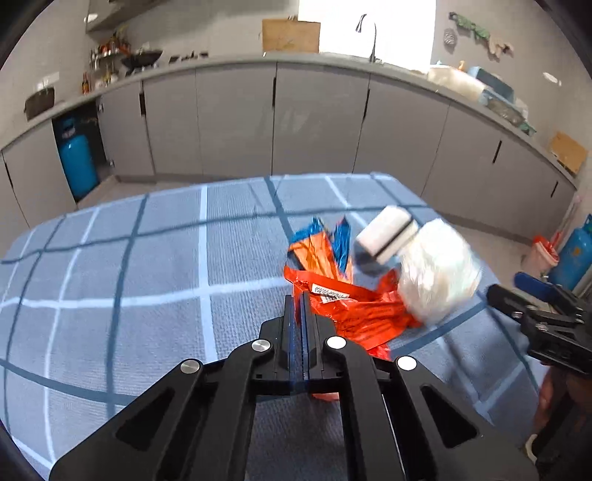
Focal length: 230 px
pixel of the blue checked cloth = (147,259)
pixel of the red wrapper = (355,307)
